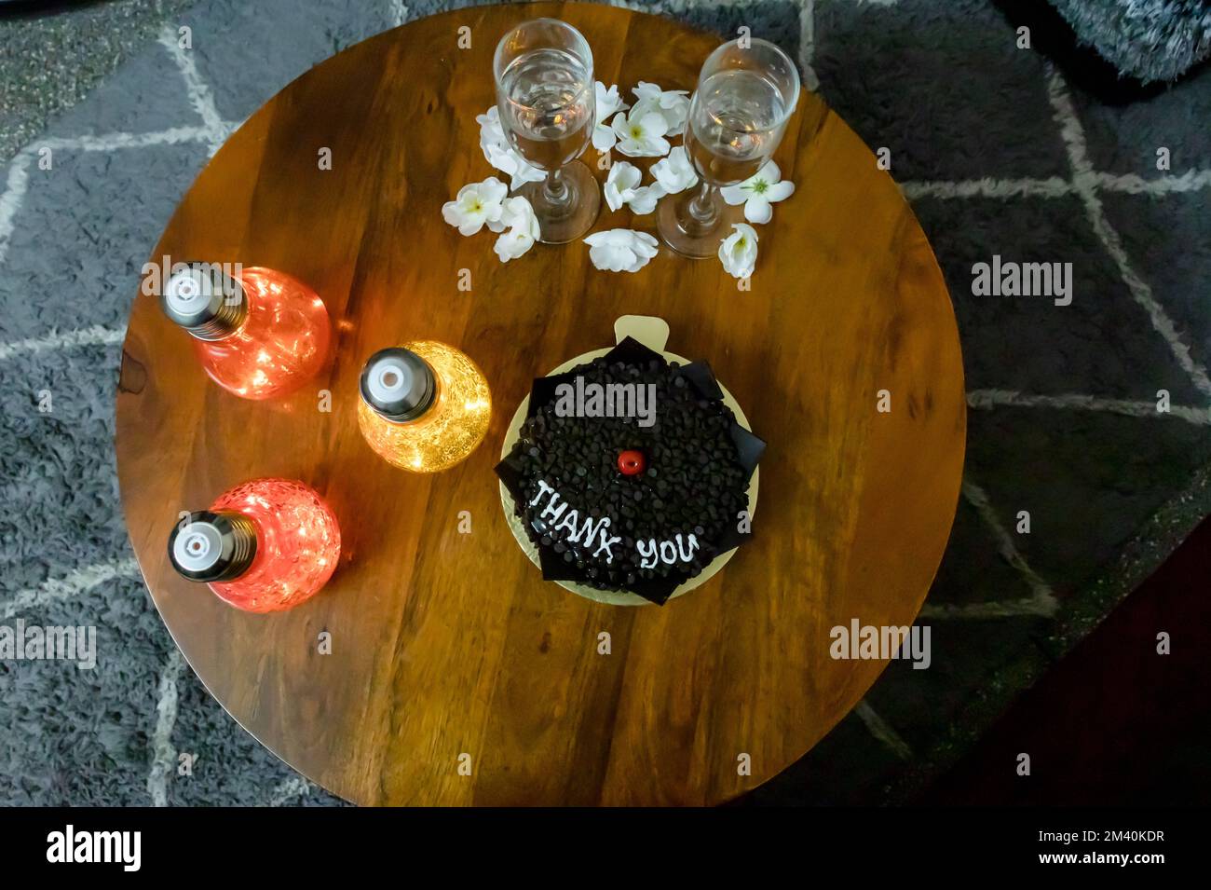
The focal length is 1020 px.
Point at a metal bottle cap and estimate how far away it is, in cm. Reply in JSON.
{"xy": [212, 545], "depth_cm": 63.7}
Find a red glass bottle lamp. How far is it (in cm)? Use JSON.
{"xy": [259, 545], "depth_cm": 68.8}
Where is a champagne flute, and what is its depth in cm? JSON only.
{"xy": [551, 120], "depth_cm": 70.9}
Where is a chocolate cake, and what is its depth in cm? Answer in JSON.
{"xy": [630, 473], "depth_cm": 72.0}
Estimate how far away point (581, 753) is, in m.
0.760
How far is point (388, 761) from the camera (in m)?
0.763
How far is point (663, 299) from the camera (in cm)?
80.2
